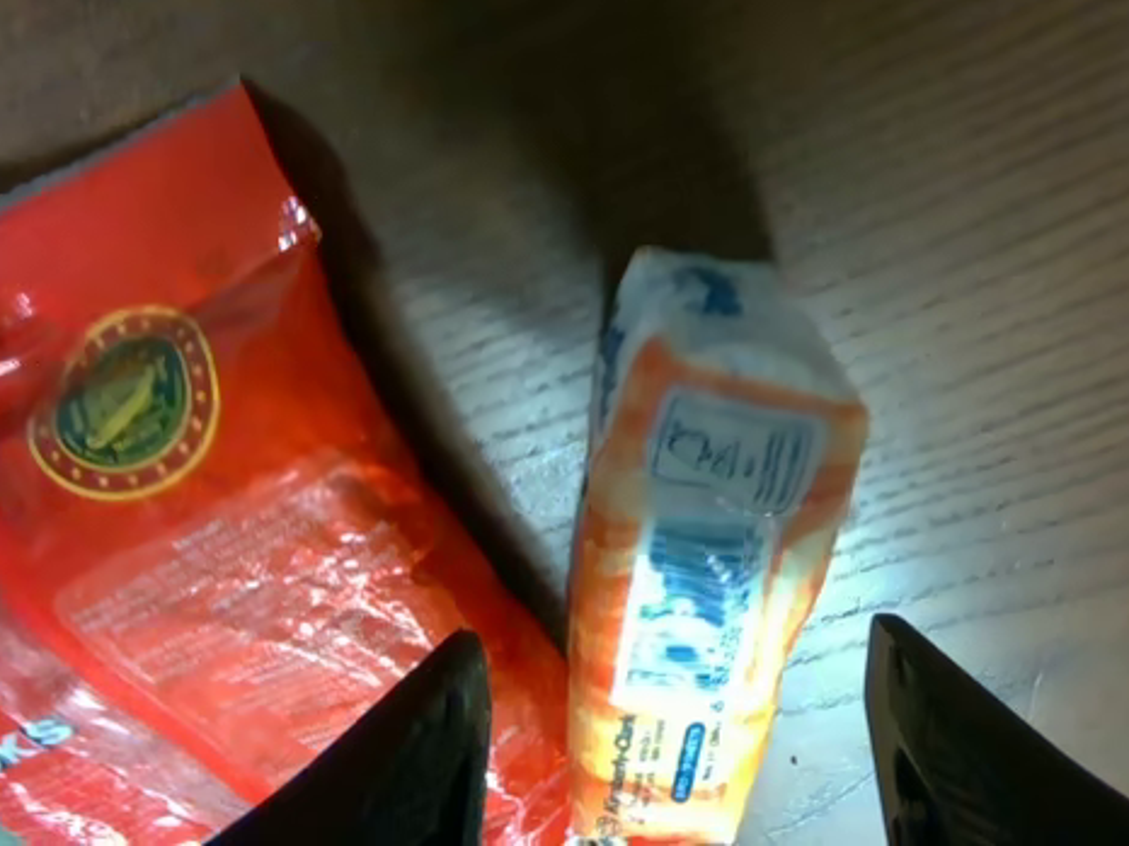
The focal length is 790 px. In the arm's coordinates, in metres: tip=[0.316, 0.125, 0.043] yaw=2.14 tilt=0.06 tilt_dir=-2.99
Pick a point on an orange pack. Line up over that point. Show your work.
Orange pack: pixel (703, 532)
Spot straight below the gripper: (656, 680)
Offset right in the image ≈ 0.006 m
Offset up in the image ≈ 0.020 m
Image right, in the arm's axes = (cos(yaw), sin(yaw)) = (cos(2.14), sin(2.14)) = (-0.539, 0.842)
Image up, in the arm's axes = (-sin(yaw), cos(yaw)) = (-0.842, -0.539)
Move = offset right × image right + offset up × image up = 0.006 × (-0.539, 0.842) + 0.020 × (-0.842, -0.539) = (-0.020, -0.006) m
Goal = tip + move = (0.316, 0.125) + (-0.020, -0.006) = (0.296, 0.119) m
Length of the move = √((-0.020)² + (-0.006)²) = 0.021 m
Lined up to begin with (within 0.02 m)? 0.021 ≥ 0.02, so no
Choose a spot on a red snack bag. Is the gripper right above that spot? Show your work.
Red snack bag: pixel (134, 507)
Spot straight below the gripper: (656, 680)
Offset right in the image ≈ -0.074 m
Offset up in the image ≈ 0.012 m
Image right, in the arm's axes = (cos(yaw), sin(yaw)) = (cos(2.14), sin(2.14)) = (-0.539, 0.842)
Image up, in the arm's axes = (-sin(yaw), cos(yaw)) = (-0.842, -0.539)
Move = offset right × image right + offset up × image up = -0.074 × (-0.539, 0.842) + 0.012 × (-0.842, -0.539) = (0.030, -0.069) m
Goal = tip + move = (0.316, 0.125) + (0.030, -0.069) = (0.346, 0.056) m
Length of the move = √(0.030² + (-0.069)²) = 0.075 m
Lined up (within 0.02 m)? 0.075 ≥ 0.02, so no
